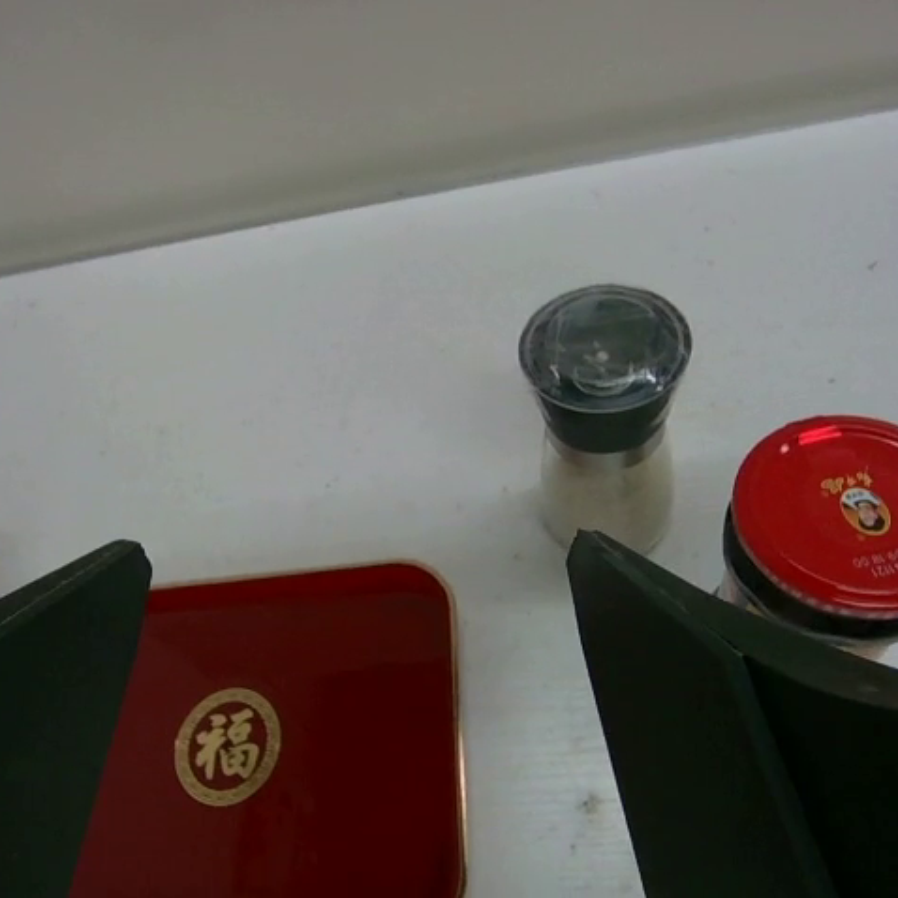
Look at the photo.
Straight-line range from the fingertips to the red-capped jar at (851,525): 15.3 cm.
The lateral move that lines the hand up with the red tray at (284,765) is 4.0 cm to the left.
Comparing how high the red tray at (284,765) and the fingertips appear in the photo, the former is lower.
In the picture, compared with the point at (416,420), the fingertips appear lower.
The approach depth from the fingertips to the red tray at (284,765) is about 3.2 cm.
